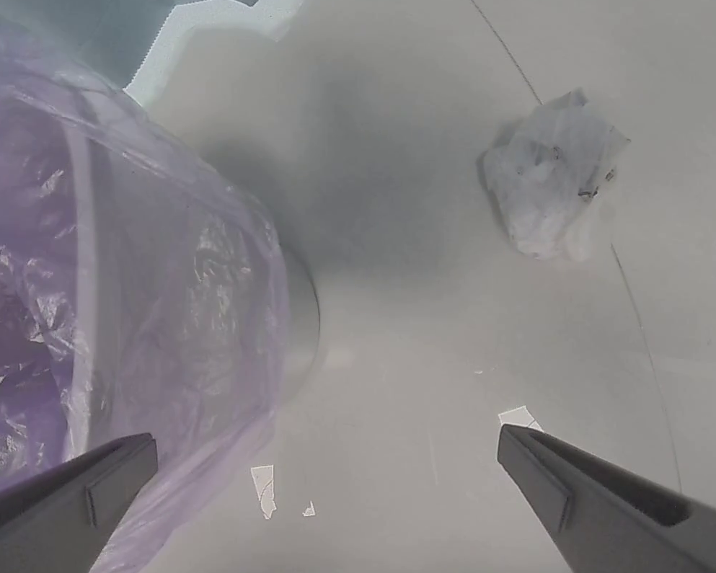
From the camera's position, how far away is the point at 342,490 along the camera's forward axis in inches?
11.83

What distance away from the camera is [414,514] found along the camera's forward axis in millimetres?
283

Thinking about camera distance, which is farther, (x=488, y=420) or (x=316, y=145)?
(x=316, y=145)

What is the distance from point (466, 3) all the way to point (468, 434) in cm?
40.7

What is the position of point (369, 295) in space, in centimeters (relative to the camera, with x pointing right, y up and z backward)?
(1.0, -0.8, -31.4)

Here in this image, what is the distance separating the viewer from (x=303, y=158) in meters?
0.341

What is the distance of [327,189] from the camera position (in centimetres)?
33.2

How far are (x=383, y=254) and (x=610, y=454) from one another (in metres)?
0.246

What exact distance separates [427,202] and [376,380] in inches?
6.13

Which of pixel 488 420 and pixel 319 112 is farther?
pixel 319 112

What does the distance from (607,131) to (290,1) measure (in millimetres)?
385

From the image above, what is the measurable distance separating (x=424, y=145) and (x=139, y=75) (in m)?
0.408

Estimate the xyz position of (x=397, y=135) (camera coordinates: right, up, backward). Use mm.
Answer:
(37, 137, -321)

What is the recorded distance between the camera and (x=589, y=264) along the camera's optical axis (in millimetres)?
273

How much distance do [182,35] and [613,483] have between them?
1.898ft

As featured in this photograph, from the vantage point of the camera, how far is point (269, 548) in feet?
1.021

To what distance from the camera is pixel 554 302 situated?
27.8 cm

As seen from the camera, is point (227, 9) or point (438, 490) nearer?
point (438, 490)

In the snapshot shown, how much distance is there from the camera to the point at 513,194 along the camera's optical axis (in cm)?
26.3

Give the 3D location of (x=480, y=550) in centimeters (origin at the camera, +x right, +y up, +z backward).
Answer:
(10.2, -21.5, -26.5)

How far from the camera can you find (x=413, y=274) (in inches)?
12.11
